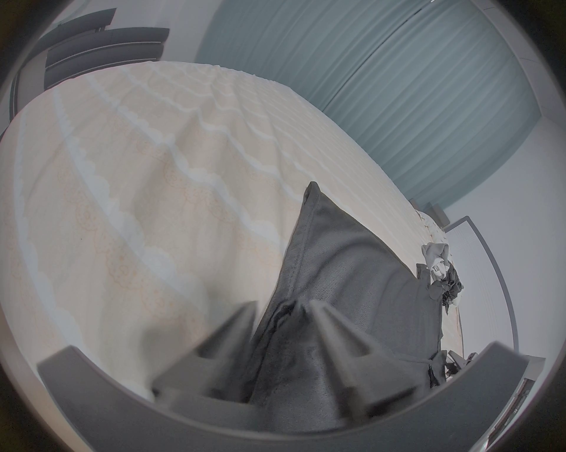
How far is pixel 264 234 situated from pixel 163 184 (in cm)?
9.5

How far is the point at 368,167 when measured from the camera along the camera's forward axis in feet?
2.120

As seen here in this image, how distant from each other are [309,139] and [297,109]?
29.2 centimetres

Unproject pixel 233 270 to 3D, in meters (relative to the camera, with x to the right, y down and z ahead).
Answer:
(-0.035, 0.032, 0.104)

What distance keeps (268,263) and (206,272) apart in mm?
49

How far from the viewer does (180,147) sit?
0.414 feet

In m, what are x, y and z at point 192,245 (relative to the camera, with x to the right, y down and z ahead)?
(-0.061, 0.013, 0.096)

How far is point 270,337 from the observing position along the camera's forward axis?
9.1 centimetres

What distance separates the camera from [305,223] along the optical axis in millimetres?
166

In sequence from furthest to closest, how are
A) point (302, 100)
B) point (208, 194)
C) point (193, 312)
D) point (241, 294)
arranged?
point (302, 100) > point (208, 194) > point (241, 294) > point (193, 312)

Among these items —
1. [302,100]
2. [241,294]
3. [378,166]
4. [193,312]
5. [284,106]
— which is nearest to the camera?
[193,312]

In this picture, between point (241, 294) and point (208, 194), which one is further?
point (208, 194)

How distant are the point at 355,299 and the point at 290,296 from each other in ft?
0.265

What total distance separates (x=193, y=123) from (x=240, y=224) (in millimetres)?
151

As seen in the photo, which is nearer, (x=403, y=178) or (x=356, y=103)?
(x=356, y=103)

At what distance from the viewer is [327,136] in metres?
0.501

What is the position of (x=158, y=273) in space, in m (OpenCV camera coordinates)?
(-0.075, 0.029, 0.075)

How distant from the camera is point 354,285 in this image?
155 mm

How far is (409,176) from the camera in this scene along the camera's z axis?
1.278 m

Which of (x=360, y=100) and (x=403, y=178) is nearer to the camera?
(x=360, y=100)

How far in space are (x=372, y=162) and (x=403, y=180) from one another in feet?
2.814

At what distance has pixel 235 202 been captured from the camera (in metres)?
0.132

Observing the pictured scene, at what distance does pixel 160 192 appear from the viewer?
0.098 metres
